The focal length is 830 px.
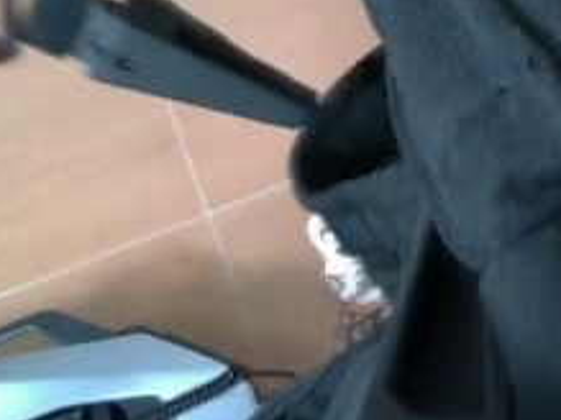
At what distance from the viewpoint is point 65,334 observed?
1.173 metres

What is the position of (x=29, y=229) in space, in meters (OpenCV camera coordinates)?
(-0.403, 0.031, 1.508)

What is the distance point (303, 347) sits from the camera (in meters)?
1.359

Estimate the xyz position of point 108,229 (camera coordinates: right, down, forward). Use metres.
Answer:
(-0.273, 0.031, 1.483)

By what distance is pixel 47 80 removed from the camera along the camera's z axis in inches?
62.50

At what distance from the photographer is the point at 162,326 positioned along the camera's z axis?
141.5cm

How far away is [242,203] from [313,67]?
26.9cm

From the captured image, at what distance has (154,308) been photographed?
142.7cm

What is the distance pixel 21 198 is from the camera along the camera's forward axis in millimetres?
1527

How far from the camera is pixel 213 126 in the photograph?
4.913 ft

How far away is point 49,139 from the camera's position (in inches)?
61.07

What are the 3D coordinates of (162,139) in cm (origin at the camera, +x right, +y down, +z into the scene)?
(-19.2, -12.3, 151.4)

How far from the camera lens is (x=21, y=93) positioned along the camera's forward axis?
5.217ft
